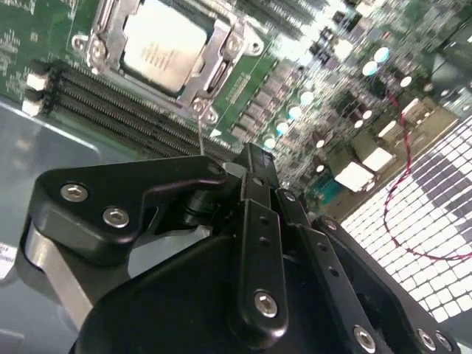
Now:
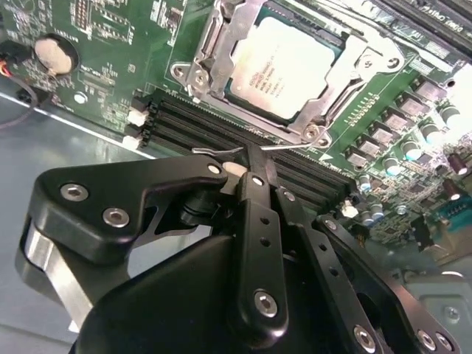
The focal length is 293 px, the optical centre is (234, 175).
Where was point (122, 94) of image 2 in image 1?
[25, 63]
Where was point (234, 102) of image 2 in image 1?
[128, 74]
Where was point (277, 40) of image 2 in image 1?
[159, 19]
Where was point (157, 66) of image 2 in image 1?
[59, 37]
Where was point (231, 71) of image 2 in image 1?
[124, 44]
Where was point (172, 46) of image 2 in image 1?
[72, 19]
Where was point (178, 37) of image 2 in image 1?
[78, 11]
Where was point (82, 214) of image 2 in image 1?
on the gripper
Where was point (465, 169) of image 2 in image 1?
[323, 141]
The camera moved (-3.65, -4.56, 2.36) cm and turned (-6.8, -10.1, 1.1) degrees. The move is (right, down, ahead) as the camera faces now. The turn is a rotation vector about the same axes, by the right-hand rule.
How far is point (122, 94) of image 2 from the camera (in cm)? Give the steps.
In image 1: (25, 63)
Lens distortion: small
With the camera's turn undone = (25, 63) rotated by (6.8, 10.1, -1.1) degrees = (85, 39)
Shift in y = 39 - 94 = -55 px
Pixels from centre = 39 - 175 = -136 px
Depth = (focal length * move down - pixels from centre * move ahead) / shift = (293 * (-4.56) - (-136) * 2.36) / (-55) = (-1336.08 - (-320.96)) / (-55) = -1015.12 / (-55) = 18.5 cm
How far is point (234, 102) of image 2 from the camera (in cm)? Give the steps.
In image 1: (128, 74)
Lens distortion: small
With the camera's turn undone = (128, 74) rotated by (6.8, 10.1, -1.1) degrees = (178, 41)
Shift in y = 41 - 102 = -61 px
Pixels from centre = 41 - 175 = -134 px
Depth = (focal length * move down - pixels from centre * move ahead) / shift = (293 * (-4.56) - (-134) * 2.36) / (-61) = (-1336.08 - (-316.24)) / (-61) = -1019.84 / (-61) = 16.7 cm
